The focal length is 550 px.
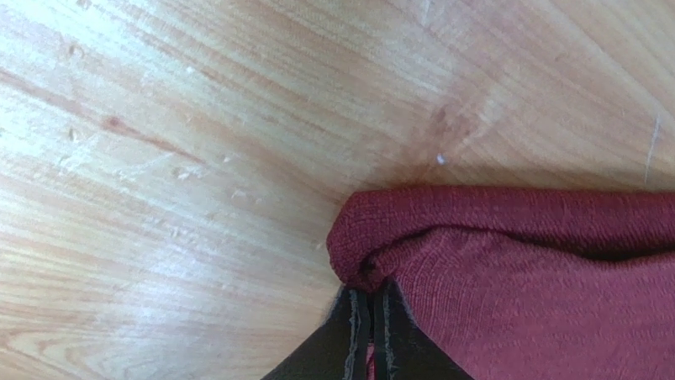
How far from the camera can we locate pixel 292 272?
0.147 meters

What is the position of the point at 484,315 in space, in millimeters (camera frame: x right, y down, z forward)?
(45, 38, 160)

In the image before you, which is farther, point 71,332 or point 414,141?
point 71,332

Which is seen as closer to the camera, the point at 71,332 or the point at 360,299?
the point at 360,299

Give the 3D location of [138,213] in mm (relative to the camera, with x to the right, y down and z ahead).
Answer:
(-46, 6, 129)

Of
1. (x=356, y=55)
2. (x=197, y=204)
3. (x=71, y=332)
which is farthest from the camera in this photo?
(x=71, y=332)

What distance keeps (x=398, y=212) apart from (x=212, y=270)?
0.169ft

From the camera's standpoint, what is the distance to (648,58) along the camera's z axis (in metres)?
0.115

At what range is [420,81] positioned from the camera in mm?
114

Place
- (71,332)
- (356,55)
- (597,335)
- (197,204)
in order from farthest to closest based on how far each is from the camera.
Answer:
(597,335) → (71,332) → (197,204) → (356,55)

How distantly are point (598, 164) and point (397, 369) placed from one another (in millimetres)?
82

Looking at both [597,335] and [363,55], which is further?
[597,335]

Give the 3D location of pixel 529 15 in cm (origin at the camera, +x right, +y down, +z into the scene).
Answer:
(3.8, -3.4, 10.6)

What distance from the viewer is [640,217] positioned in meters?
0.142

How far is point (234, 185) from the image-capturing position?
4.99 inches

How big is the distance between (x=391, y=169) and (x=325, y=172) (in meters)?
0.015

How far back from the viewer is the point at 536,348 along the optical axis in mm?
178

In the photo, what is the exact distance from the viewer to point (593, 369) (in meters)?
0.193

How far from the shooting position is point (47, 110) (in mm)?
111

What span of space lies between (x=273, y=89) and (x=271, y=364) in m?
0.099

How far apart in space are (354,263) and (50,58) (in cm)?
7.9

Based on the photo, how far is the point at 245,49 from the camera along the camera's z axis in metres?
0.106
